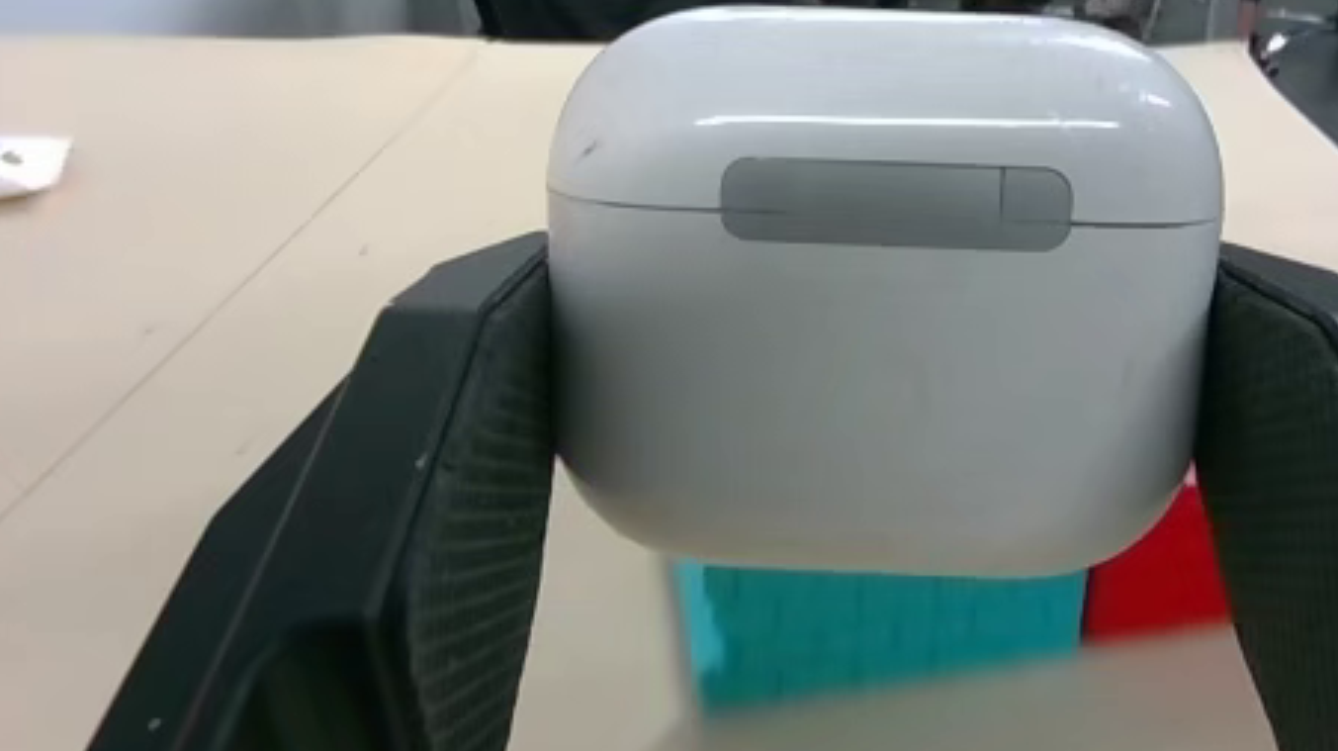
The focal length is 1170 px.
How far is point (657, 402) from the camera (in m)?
0.090
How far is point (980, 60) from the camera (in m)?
0.087
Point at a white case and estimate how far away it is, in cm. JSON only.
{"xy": [882, 262], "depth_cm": 8.6}
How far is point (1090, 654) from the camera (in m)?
0.219
